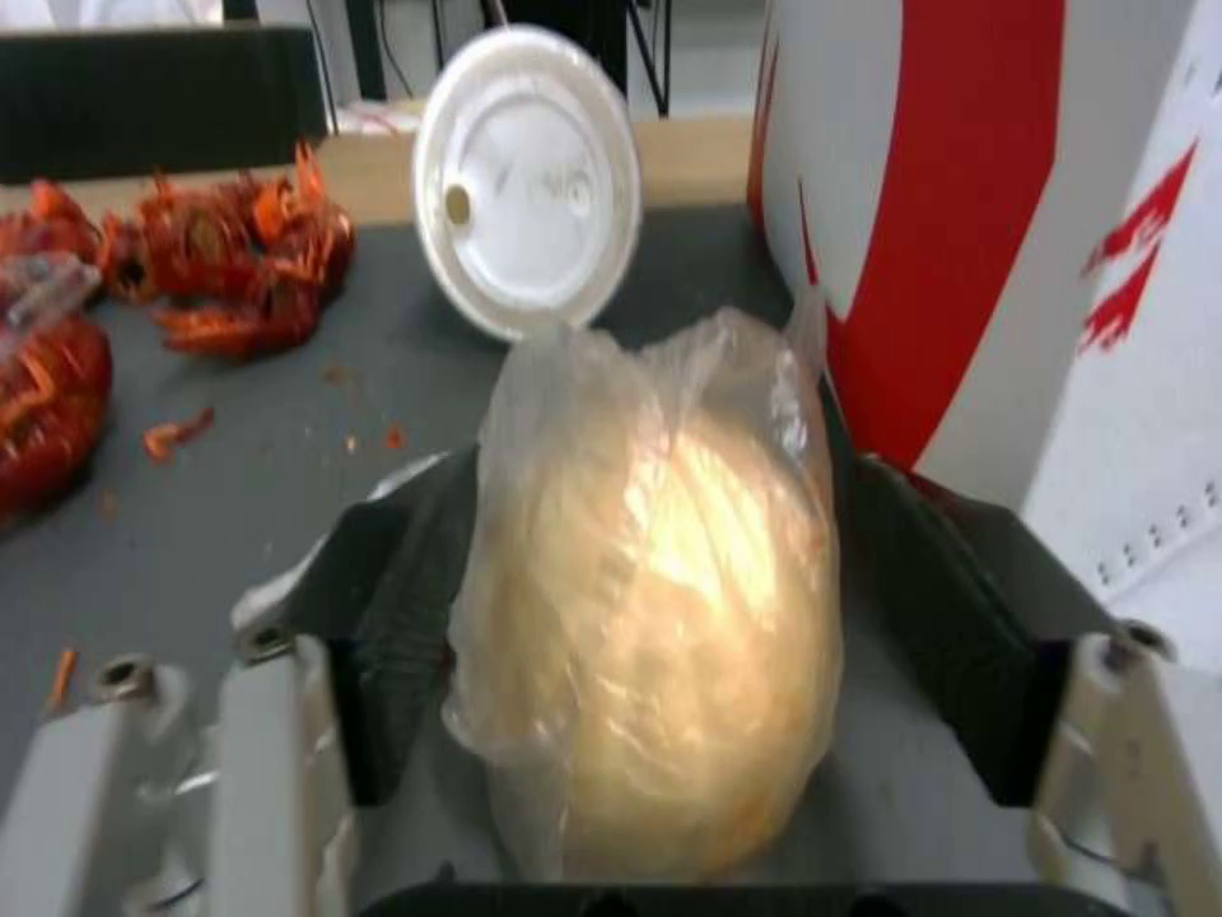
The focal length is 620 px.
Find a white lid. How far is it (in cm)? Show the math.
Location: (528, 170)
Edge pixels: (414, 191), (639, 172)
Span in pixels = √((639 - 414)² + (191 - 172)²) = 226 px
Actual span ≈ 8.7 cm
Distance = focal length × actual span / span in pixels = 620 × 8.7 / 226 = 23.9 cm
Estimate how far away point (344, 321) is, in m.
0.29
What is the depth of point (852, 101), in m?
0.17
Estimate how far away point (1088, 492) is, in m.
0.11
